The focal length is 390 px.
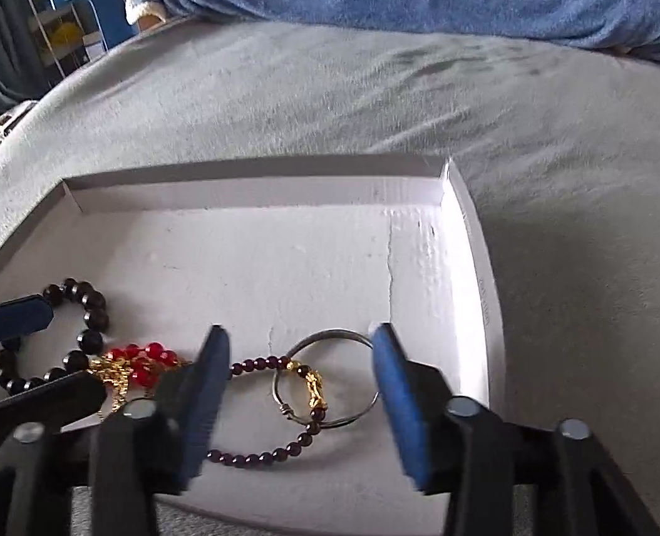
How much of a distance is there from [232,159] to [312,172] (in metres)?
0.05

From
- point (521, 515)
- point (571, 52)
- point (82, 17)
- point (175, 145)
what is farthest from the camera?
point (82, 17)

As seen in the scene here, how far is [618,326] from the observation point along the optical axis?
0.527 ft

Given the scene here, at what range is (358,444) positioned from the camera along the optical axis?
141mm

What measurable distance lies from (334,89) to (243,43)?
0.33m

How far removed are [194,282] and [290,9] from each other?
0.72 m

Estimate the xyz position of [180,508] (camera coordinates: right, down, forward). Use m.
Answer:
(-0.057, 0.098, 0.125)

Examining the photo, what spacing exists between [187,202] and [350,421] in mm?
183

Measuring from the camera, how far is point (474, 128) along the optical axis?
0.30 m

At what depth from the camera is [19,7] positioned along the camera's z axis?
1097mm

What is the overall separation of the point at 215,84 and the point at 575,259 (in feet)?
1.45

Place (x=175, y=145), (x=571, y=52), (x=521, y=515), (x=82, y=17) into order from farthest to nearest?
(x=82, y=17) > (x=571, y=52) > (x=175, y=145) > (x=521, y=515)

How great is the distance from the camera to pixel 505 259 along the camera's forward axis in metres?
0.20

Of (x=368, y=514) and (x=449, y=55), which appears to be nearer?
(x=368, y=514)

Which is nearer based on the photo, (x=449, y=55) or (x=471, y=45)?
(x=449, y=55)

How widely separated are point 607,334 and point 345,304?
140 millimetres

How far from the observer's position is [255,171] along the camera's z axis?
0.753ft

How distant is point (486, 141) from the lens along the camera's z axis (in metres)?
0.29

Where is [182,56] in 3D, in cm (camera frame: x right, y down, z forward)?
(-25.8, -37.5, 57.5)

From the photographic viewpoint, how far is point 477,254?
161 mm

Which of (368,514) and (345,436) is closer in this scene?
(368,514)

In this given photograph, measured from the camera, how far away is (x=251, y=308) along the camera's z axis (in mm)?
193

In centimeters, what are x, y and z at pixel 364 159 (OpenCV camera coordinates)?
(2.1, -6.3, 21.7)
